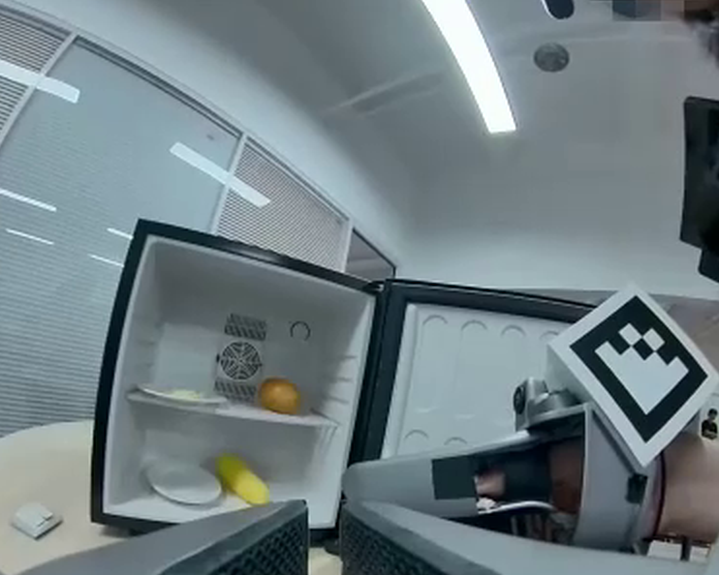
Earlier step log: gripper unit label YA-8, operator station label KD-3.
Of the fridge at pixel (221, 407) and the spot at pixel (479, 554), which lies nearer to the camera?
The spot at pixel (479, 554)
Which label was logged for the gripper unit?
YA-8
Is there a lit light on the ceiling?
Yes, a long white light is glowing on the ceiling.
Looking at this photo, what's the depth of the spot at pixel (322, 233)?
220.8 centimetres
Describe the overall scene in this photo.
A small fridge with a black exterior and white interior stands open in a bright room with glass partitions and blinds. Inside it are two shelf levels holding plates and a few food-like items. Gripper jaws reach in from the bottom edge, and a black-and-white square marker is on the right.
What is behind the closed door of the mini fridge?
The fridge door is actually open.
